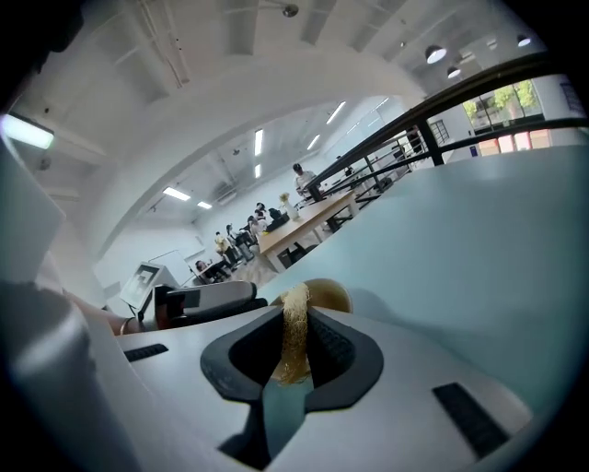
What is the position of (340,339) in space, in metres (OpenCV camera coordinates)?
(0.024, 0.056, 0.063)

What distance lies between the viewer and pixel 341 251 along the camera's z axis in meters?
0.279

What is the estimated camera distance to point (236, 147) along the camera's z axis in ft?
11.645

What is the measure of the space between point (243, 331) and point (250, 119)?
232.3 centimetres

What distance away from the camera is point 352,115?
412.5cm

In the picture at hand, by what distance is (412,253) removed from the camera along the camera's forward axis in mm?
158

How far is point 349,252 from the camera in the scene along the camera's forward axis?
260 mm

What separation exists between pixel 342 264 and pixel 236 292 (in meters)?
0.183

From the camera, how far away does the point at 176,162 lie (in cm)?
130.4

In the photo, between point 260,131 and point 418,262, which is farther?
point 260,131

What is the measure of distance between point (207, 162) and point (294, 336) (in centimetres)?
460.7

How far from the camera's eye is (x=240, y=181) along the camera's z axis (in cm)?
547.6

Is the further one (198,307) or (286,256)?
(286,256)

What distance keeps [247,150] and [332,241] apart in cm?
494.4

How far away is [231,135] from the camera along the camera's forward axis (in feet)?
5.219

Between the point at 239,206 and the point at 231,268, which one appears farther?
the point at 239,206

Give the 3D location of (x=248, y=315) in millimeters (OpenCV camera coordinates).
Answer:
(-32, 54, 85)
